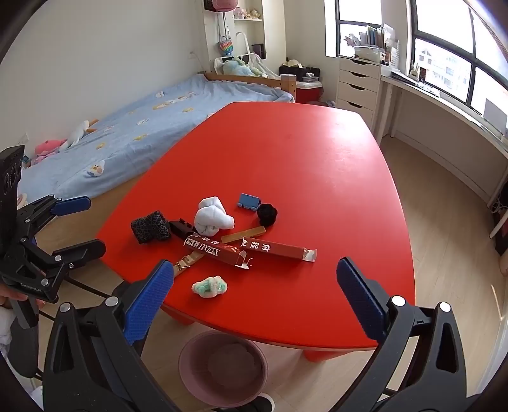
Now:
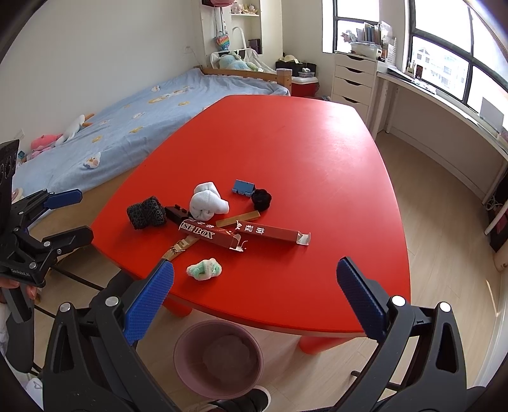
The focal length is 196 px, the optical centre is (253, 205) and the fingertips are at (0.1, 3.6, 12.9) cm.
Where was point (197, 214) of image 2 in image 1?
[202, 230]
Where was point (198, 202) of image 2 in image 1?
[203, 217]
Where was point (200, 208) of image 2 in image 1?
[205, 224]
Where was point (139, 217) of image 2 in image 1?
[143, 232]
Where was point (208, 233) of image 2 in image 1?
[213, 249]
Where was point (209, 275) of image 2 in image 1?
[215, 293]
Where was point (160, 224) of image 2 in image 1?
[164, 239]
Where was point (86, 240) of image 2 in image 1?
[98, 254]
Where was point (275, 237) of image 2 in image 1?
[281, 254]
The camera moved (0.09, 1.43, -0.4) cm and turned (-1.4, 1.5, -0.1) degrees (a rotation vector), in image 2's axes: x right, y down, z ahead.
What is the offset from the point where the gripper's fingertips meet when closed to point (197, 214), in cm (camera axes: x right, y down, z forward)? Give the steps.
Same point in image 1: (202, 230)
Lens distortion: small
Corrected for the turn = (202, 230) rotated by (1.4, -1.5, 0.1) degrees = (197, 225)
Parallax in y = 225 - 214 = 11 px
Pixels from centre = 225 - 205 = 20 px
Depth = (focal length * move down - pixels from centre * move ahead) / parallax = (196 * 1.43 - 20 * (-0.4)) / 11 = (280.28 - (-8)) / 11 = 288.28 / 11 = 26.2 cm
Right of the camera: about -7.7 cm
Down from the camera: about 1.2 cm
From the fingertips = (right, down, depth) - fingertips = (-7.7, 1.2, 26.2) - (0.1, 3.6, 12.9) = (-7.8, -2.4, 13.3) cm
Between the fingers? no
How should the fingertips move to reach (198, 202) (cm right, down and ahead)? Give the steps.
Same point in image 1: (203, 217)
Lens distortion: too large to triangulate
Depth by eye: about 24.5 cm
Right of the camera: about -7.1 cm
Down from the camera: about -0.5 cm
From the fingertips = (right, down, depth) - fingertips = (-7.1, -0.5, 24.5) - (0.1, 3.6, 12.9) = (-7.2, -4.1, 11.6) cm
Between the fingers? no
